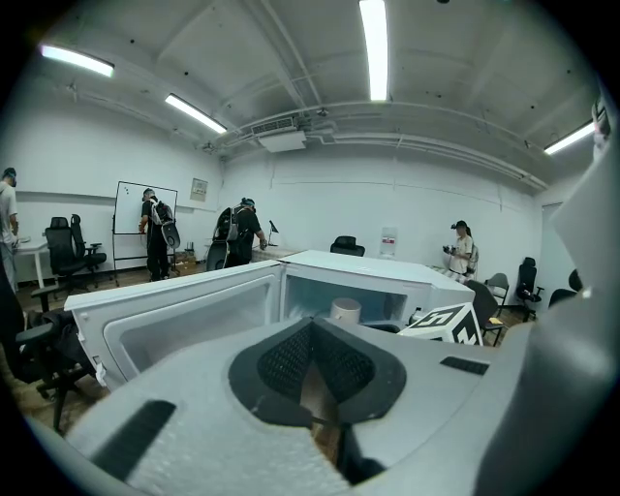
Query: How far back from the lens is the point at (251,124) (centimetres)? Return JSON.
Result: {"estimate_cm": 208}
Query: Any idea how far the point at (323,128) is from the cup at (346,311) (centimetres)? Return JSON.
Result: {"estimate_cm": 291}
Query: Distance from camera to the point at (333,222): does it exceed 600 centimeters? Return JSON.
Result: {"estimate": false}
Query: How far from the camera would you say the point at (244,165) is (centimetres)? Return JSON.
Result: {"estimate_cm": 345}
